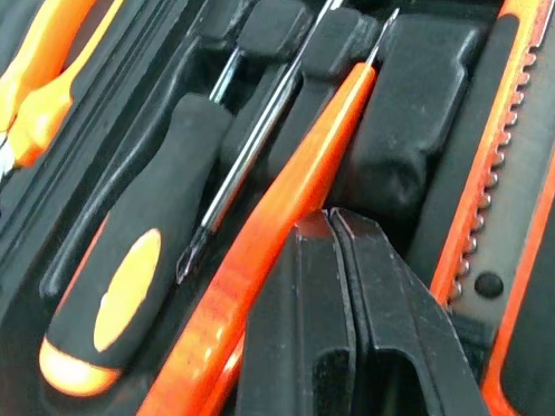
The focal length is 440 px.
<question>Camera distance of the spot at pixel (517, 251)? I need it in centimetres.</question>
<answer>The spot at pixel (517, 251) sits about 8.1 cm away.</answer>
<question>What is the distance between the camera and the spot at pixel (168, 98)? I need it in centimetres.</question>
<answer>It's about 12.5 cm away.</answer>
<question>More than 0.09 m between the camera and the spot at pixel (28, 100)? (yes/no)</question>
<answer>Yes.</answer>
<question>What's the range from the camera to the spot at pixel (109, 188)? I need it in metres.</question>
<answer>It's 0.119 m away.</answer>
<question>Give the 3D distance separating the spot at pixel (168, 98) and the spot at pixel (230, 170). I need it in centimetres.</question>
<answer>About 3.1 cm apart.</answer>
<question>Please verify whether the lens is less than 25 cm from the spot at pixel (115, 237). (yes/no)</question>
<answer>Yes.</answer>
